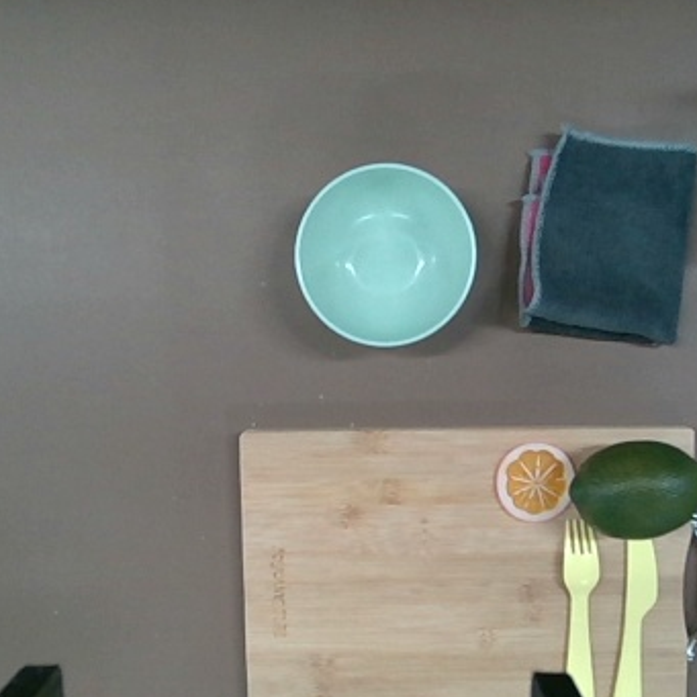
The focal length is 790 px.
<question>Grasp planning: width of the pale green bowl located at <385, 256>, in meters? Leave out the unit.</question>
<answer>0.121</answer>
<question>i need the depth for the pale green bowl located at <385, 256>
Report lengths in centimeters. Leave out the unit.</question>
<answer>56.5</answer>
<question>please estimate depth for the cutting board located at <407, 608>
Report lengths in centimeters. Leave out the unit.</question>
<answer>58.8</answer>
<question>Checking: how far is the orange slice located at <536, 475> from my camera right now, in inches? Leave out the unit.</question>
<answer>22.4</answer>
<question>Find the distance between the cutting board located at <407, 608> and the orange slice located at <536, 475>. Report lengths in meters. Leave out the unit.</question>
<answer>0.137</answer>
